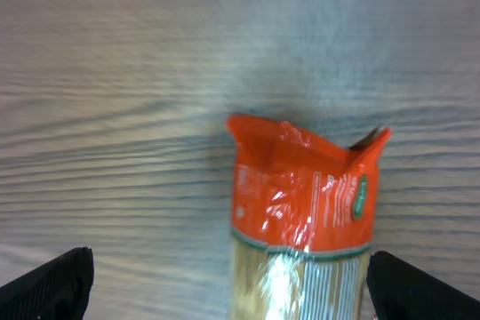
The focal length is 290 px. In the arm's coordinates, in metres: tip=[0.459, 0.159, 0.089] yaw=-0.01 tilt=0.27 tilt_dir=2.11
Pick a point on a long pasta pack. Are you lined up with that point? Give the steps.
Long pasta pack: pixel (303, 196)
Where the gripper would land: (248, 200)
Error right in the image ≈ 0.028 m
Error up in the image ≈ 0.006 m
Image right, in the arm's axes = (cos(yaw), sin(yaw)) = (cos(-0.01), sin(-0.01)) = (1.000, -0.010)
Image up, in the arm's axes = (-sin(yaw), cos(yaw)) = (0.010, 1.000)
Move = error right × image right + error up × image up = 0.028 × (1.000, -0.010) + 0.006 × (0.010, 1.000) = (0.028, 0.006) m
Goal = tip + move = (0.459, 0.159) + (0.028, 0.006) = (0.487, 0.165) m
Distance to move = √(0.028² + 0.006²) = 0.029 m
Lined up (within 0.02 m)? 0.029 ≥ 0.02, so no
